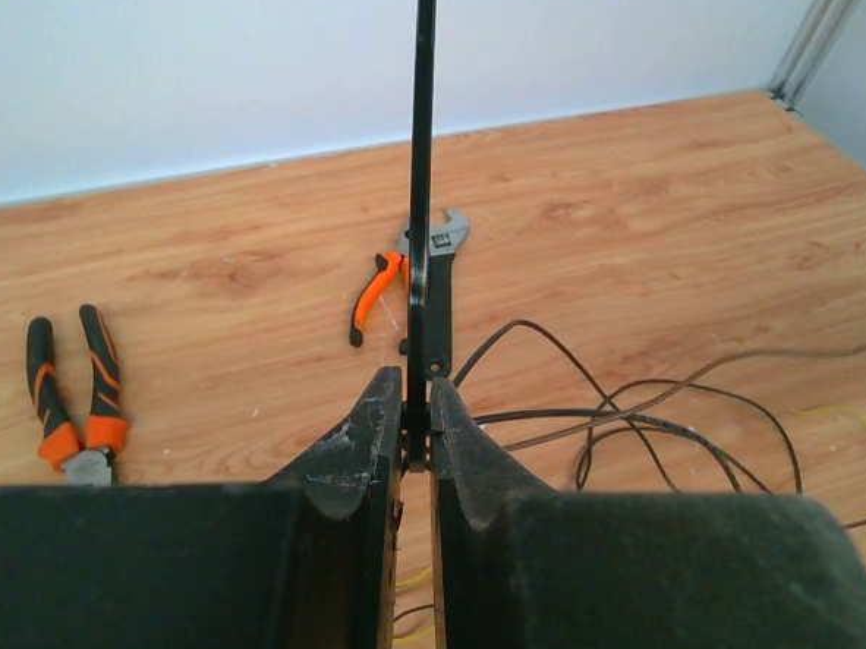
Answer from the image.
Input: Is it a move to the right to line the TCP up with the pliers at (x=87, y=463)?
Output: No
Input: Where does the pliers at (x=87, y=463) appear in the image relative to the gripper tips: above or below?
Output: Below.
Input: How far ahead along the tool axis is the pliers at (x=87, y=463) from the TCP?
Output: 0.076 m forward.
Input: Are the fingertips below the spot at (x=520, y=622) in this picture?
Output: No.
